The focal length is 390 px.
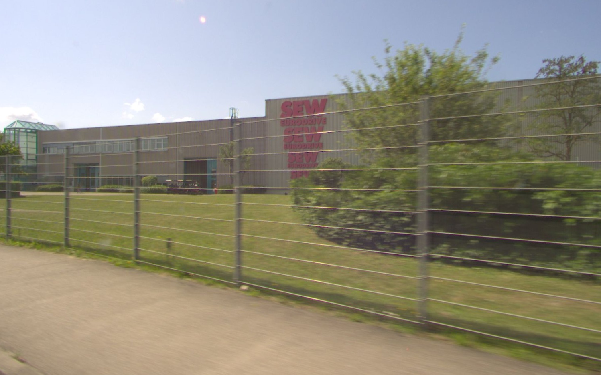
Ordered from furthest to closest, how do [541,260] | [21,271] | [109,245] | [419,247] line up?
[109,245]
[21,271]
[419,247]
[541,260]

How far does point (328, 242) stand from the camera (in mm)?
7269

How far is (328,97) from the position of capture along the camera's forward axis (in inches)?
454

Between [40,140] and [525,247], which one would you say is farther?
[40,140]

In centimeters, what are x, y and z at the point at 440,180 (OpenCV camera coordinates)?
(201, -9, 563)

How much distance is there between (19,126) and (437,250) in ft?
263

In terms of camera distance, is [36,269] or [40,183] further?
[40,183]

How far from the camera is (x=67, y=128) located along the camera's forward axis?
66.3 metres

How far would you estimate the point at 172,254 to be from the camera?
264 inches

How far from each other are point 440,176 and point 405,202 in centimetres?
63

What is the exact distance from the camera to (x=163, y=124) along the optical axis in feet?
195

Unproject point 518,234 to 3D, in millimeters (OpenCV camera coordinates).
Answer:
(3127, 650, 5618)

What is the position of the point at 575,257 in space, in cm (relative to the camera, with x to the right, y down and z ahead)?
(340, 83, 484)

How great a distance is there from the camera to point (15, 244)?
9.12m

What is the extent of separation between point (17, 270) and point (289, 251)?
443 cm

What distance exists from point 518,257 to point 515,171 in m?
1.06

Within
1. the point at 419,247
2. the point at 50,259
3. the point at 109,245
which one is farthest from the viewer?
the point at 109,245

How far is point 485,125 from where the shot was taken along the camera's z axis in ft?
34.0

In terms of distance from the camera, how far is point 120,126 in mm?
62515

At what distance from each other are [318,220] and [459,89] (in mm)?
5152

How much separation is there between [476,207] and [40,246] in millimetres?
8775

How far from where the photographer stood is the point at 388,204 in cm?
612

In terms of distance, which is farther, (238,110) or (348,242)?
(238,110)
